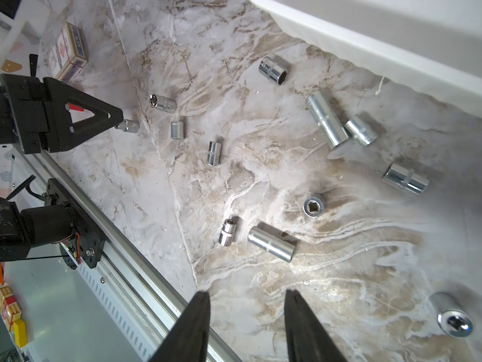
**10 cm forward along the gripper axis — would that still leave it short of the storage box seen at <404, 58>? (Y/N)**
N

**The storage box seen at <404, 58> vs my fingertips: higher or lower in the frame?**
In the frame, the storage box seen at <404, 58> appears higher than the fingertips.

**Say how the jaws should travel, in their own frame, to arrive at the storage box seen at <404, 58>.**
Shift 80 mm to the right, 94 mm up and 60 mm forward.

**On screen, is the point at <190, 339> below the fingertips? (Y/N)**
Y.

